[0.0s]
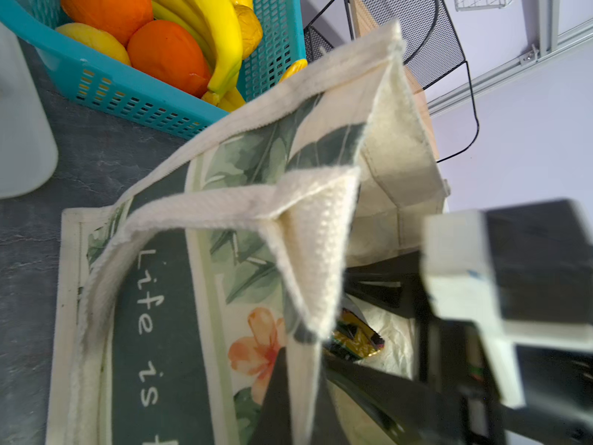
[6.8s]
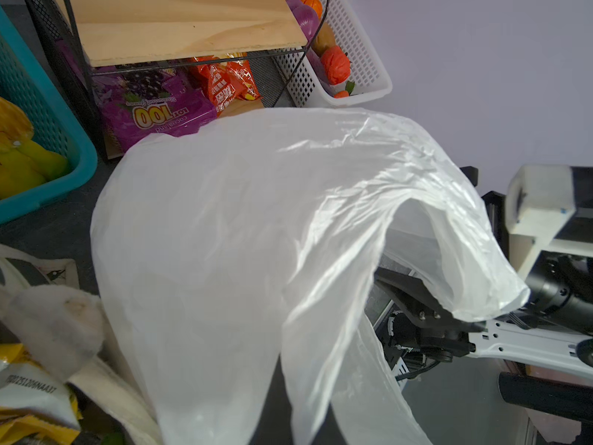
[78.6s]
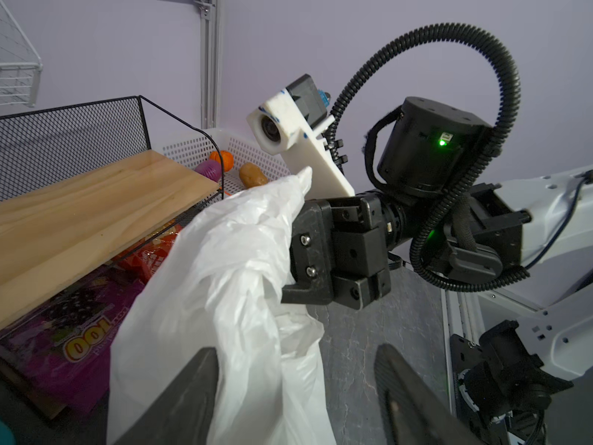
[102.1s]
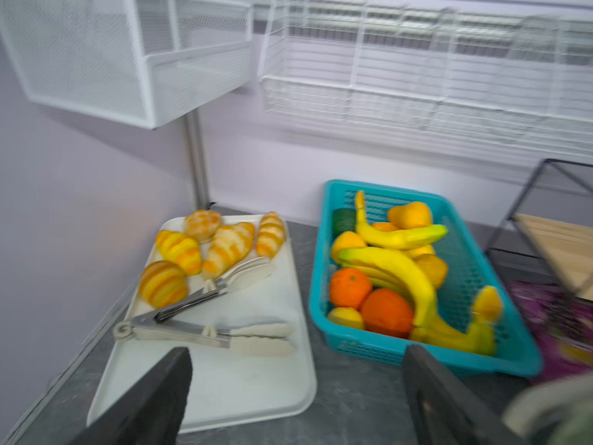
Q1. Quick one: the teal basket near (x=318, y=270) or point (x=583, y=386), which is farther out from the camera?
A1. teal basket near (x=318, y=270)

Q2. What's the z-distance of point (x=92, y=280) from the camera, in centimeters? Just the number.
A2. 38.0

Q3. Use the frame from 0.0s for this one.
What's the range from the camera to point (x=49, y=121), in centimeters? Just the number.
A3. 20.7

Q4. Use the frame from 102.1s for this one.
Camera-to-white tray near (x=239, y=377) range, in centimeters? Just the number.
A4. 33.6

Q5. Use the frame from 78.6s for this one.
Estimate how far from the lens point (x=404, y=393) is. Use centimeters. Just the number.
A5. 7.3

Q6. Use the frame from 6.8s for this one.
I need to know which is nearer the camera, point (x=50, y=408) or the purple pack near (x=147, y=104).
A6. point (x=50, y=408)

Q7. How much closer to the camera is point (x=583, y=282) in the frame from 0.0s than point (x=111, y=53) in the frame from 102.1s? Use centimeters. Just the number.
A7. 13.3

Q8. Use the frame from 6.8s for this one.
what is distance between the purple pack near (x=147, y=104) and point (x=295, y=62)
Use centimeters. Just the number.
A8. 29.4

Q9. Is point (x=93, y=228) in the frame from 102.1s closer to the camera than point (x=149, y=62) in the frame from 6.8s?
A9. no

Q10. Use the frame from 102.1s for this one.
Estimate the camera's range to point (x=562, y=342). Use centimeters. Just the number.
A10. 33.3

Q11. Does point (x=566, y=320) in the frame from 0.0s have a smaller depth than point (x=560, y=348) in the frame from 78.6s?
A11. yes

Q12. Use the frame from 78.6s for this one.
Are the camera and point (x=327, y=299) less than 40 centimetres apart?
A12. yes

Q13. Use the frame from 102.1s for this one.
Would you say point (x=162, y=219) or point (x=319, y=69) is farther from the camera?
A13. point (x=162, y=219)

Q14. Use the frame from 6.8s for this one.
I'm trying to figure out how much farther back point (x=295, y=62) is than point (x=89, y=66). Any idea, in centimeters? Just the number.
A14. 26.8

